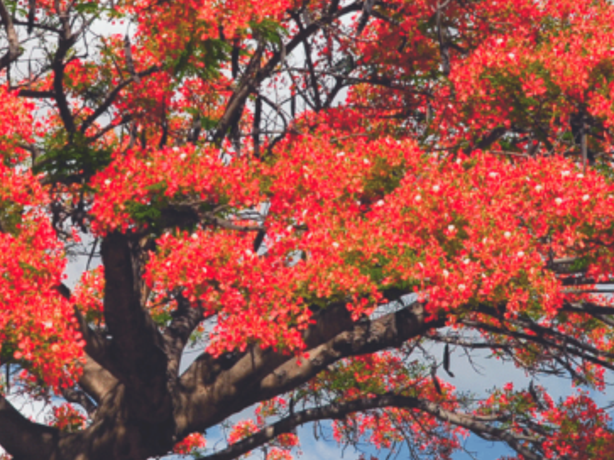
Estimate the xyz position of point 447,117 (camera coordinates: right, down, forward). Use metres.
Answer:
(1.04, -0.86, 8.34)

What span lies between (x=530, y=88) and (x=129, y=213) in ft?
9.30

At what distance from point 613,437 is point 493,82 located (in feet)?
15.8

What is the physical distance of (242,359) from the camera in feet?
27.8

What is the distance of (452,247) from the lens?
6244 millimetres

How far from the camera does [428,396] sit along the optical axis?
1262 cm

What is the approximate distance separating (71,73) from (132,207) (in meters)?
2.96

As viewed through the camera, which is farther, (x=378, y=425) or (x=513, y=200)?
(x=378, y=425)

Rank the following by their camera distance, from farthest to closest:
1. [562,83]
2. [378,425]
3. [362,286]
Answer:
[378,425] → [562,83] → [362,286]

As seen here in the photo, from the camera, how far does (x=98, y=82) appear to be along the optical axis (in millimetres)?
9373

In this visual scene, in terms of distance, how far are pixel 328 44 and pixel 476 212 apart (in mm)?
3399

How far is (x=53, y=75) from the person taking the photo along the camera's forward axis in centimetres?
822

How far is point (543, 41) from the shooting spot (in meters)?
8.04

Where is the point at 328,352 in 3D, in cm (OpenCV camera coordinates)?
(15, 90, 794)

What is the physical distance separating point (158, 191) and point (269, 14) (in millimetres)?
1871

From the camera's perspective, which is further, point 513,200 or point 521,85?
point 521,85

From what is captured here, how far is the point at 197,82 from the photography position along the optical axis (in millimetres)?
10068

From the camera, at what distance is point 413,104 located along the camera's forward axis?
30.0 ft

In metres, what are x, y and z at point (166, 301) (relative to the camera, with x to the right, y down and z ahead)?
(-1.41, 0.73, 10.58)

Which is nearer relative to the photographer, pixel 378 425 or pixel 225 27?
pixel 225 27

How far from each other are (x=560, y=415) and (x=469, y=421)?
90.0 inches

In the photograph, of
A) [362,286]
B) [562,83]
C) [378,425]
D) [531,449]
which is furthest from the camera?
[378,425]

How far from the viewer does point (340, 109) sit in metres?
8.83
